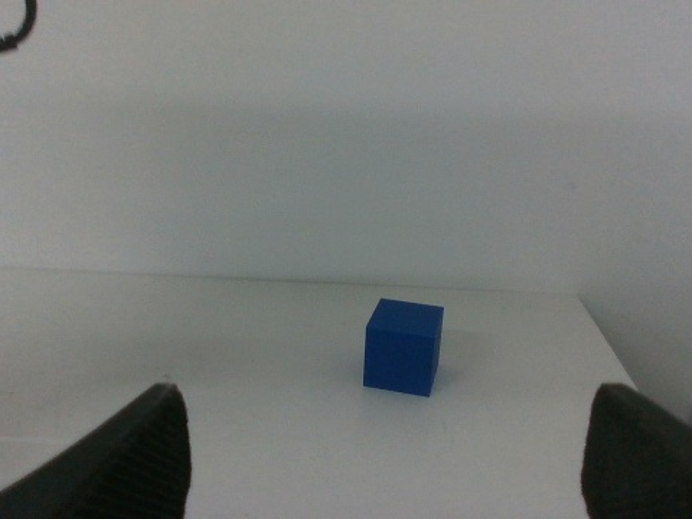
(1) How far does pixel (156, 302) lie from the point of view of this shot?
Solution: roughly 0.609 m
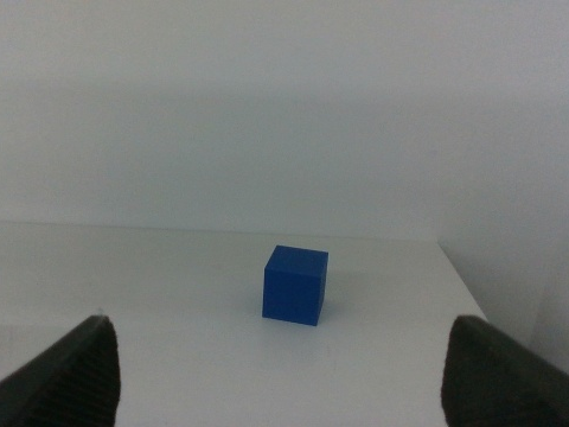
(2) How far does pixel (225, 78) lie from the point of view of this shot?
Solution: roughly 0.590 m
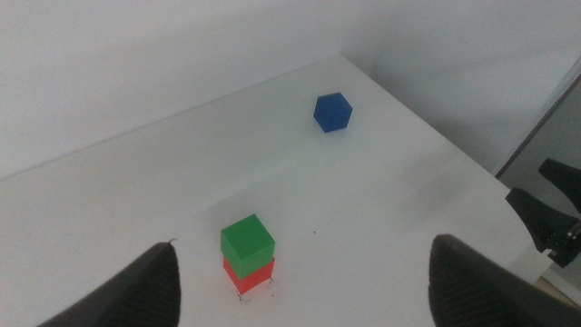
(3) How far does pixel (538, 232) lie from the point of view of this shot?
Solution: roughly 0.448 m
